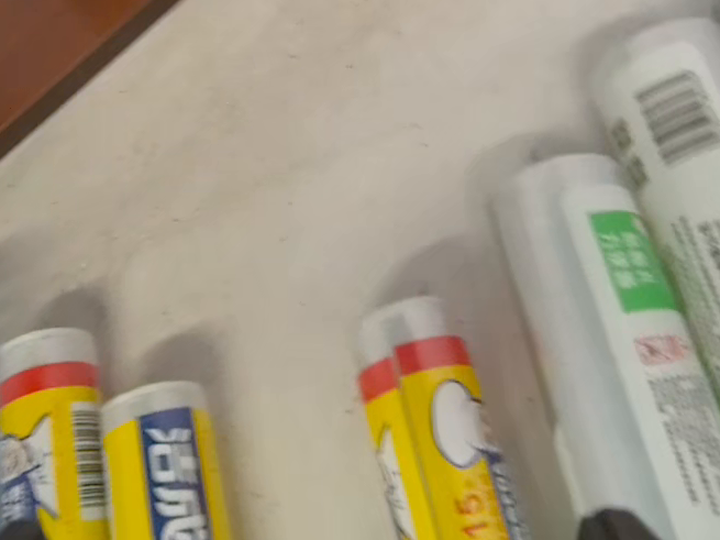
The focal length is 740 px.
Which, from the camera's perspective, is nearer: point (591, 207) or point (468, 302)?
point (591, 207)

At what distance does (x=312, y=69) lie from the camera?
1.128 feet

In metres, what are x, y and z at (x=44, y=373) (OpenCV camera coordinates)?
(-0.125, 0.036, 0.294)

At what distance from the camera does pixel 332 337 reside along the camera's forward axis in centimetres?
30.3

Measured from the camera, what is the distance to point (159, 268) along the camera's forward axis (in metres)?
0.333

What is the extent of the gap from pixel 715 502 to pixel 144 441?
181 mm

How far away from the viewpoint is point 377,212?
314mm

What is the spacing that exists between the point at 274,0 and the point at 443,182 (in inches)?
5.27

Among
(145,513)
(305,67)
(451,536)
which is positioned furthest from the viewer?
(305,67)

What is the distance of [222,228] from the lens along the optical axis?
1.086 ft

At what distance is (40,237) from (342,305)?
0.162 meters

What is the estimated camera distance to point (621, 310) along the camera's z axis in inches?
9.29

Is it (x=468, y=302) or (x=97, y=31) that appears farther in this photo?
(x=97, y=31)

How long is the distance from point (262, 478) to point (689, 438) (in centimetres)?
15.1

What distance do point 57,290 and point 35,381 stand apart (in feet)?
0.209

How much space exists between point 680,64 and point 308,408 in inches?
7.02

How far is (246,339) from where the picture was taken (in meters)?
0.313

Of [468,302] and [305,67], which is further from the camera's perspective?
[305,67]

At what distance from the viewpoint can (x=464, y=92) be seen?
319 mm

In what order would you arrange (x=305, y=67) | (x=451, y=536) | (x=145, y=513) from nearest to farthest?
(x=451, y=536) < (x=145, y=513) < (x=305, y=67)

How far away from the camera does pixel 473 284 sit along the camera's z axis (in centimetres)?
29.5

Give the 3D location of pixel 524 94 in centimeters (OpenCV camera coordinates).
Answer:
(6.9, -7.1, 31.2)

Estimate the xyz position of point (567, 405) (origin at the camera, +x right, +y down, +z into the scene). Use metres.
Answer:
(0.062, 0.036, 0.240)
